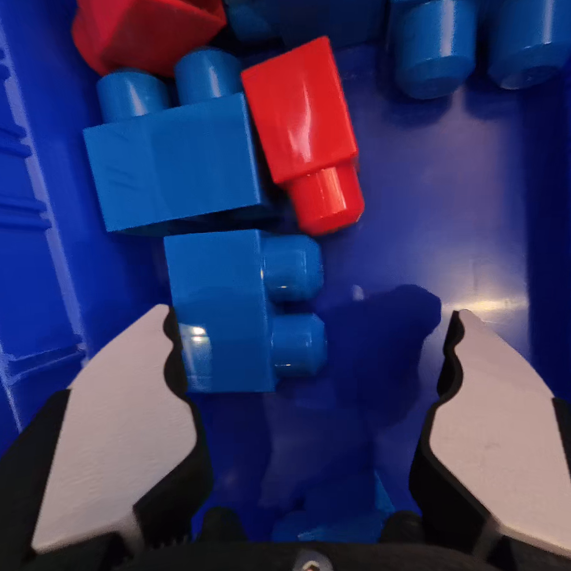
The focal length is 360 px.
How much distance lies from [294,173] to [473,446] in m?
0.103

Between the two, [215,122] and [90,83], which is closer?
[215,122]

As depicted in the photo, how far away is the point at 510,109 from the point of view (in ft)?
0.463

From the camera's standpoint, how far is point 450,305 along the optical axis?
0.496ft

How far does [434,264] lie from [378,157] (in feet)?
0.169

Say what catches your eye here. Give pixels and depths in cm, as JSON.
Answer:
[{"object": "bin", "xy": [535, 222], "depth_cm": 14.1}, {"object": "blue block", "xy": [233, 314], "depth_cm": 13.3}]

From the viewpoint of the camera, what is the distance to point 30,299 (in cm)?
12.2

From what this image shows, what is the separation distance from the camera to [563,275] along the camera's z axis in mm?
139

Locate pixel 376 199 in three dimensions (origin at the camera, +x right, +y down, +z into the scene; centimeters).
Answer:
(4.1, -3.6, 15.5)

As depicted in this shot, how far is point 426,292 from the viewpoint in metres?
0.153

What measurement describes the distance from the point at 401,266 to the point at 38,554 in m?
0.144

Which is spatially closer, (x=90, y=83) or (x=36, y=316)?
(x=36, y=316)

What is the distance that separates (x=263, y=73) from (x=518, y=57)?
0.277 ft

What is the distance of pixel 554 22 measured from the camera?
0.367 ft

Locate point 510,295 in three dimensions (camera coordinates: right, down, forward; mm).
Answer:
(98, 5, 145)

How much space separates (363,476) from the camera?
0.162 metres

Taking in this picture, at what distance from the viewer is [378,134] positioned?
0.153 metres
